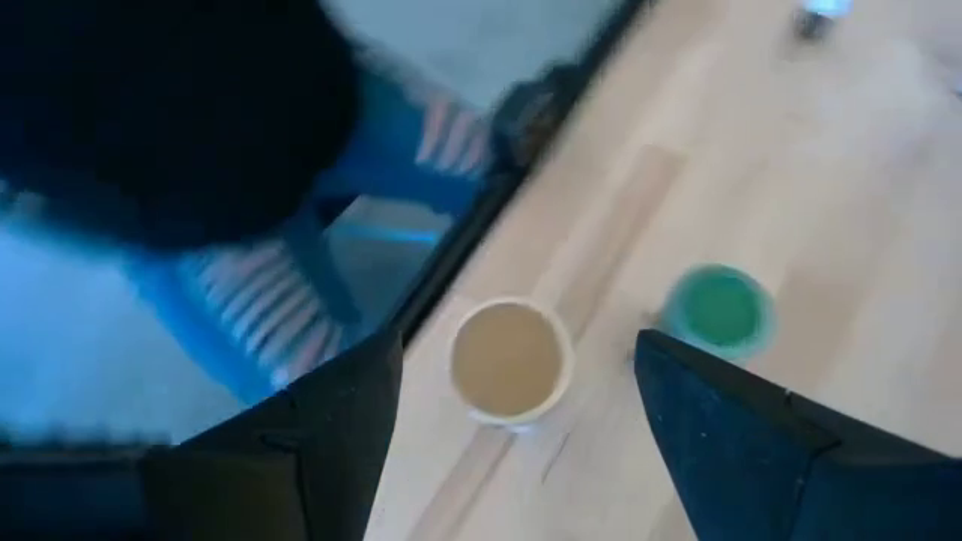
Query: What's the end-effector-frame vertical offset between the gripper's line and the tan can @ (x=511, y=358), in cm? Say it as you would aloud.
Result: Down six centimetres.
